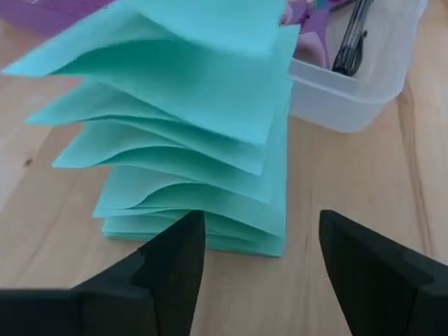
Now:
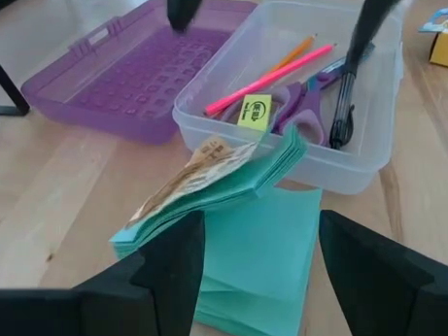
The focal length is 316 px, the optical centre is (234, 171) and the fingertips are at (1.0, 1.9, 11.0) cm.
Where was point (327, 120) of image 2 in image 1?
[333, 47]
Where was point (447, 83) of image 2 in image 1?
out of view
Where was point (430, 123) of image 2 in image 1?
out of view
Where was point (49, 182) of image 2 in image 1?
[22, 86]
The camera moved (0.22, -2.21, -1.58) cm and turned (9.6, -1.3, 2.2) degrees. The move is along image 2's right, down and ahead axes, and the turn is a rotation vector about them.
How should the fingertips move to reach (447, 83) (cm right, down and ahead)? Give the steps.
Match in image 1: out of view, so can't triangulate
Depth by eye ≈ 26.5 cm
Right of the camera ≈ 18.1 cm
Down from the camera ≈ -7.5 cm
From the fingertips = (right, down, depth) − fingertips = (18.1, -7.5, 26.5) − (1.0, 1.9, 11.0) = (17.1, -9.4, 15.5) cm
Between the fingers? no
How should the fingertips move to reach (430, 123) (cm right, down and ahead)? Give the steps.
Match in image 1: out of view, so can't triangulate
Depth by eye ≈ 23.1 cm
Right of the camera ≈ 14.5 cm
Down from the camera ≈ -3.5 cm
From the fingertips = (right, down, depth) − fingertips = (14.5, -3.5, 23.1) − (1.0, 1.9, 11.0) = (13.5, -5.4, 12.1) cm
Between the fingers? no
